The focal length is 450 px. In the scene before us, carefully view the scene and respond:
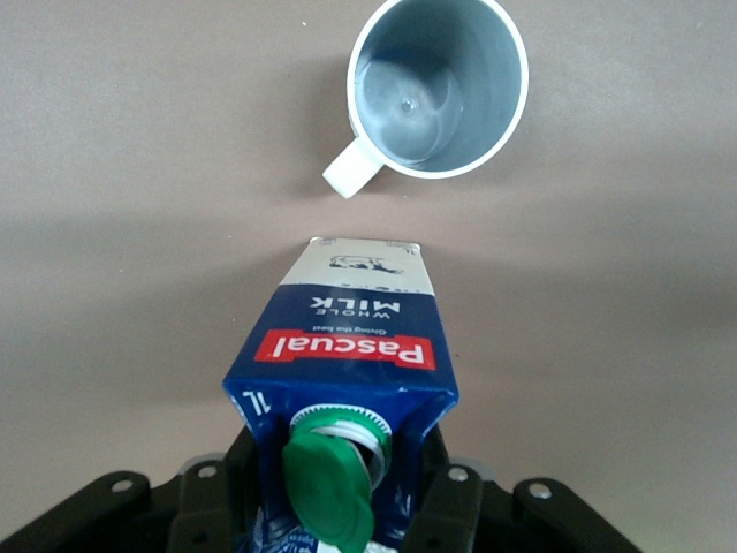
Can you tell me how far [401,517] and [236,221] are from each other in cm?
22.2

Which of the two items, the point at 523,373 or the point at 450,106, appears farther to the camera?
the point at 523,373

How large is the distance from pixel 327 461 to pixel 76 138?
0.274m

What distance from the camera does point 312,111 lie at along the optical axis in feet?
0.933

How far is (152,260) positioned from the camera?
11.86 inches

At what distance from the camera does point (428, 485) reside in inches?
4.59

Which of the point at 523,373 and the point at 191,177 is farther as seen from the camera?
the point at 523,373

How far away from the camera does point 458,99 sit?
0.284 m

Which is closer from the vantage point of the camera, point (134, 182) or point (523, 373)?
point (134, 182)

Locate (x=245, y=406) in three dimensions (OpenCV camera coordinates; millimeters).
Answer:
(-35, 35, 124)

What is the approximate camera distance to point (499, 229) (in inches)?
12.33

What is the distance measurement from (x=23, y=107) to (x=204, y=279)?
148 millimetres

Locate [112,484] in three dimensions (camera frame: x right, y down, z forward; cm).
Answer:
(-6.2, 4.9, 10.6)

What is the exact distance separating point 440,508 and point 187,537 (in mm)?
52

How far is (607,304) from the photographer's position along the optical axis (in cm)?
33.4

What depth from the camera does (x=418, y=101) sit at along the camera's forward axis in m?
0.287

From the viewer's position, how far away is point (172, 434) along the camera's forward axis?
0.336 metres

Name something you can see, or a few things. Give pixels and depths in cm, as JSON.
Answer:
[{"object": "upright milk", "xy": [347, 380], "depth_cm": 12.3}]
